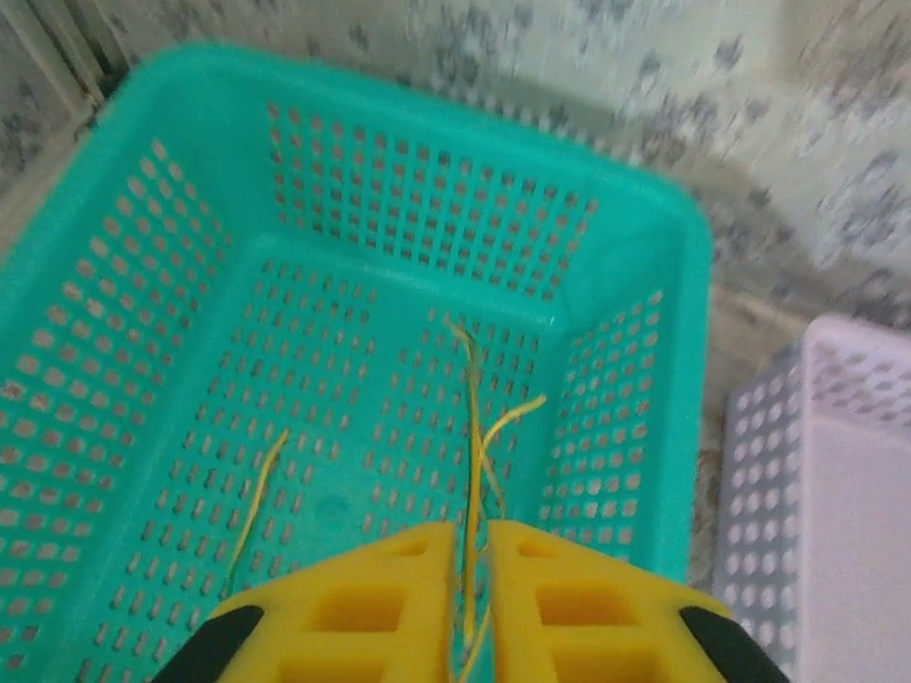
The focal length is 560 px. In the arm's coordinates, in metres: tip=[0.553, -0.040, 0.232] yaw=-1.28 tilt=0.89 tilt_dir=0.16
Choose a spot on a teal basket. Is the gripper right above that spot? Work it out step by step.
Teal basket: at (261, 241)
Where the gripper would land: (403, 584)
Gap right in the image ≈ -0.093 m
Gap up in the image ≈ 0.182 m
Image right, in the arm's axes = (cos(yaw), sin(yaw)) = (cos(-1.28), sin(-1.28)) = (0.287, -0.958)
Image up, in the arm's axes = (-sin(yaw), cos(yaw)) = (0.958, 0.287)
Move = gap right × image right + gap up × image up = -0.093 × (0.287, -0.958) + 0.182 × (0.958, 0.287) = (0.148, 0.141) m
Goal = tip + move = (0.553, -0.040) + (0.148, 0.141) = (0.701, 0.101) m
Length of the move = √(0.148² + 0.141²) = 0.204 m
Lined up (within 0.02 m)? 0.204 ≥ 0.02, so no
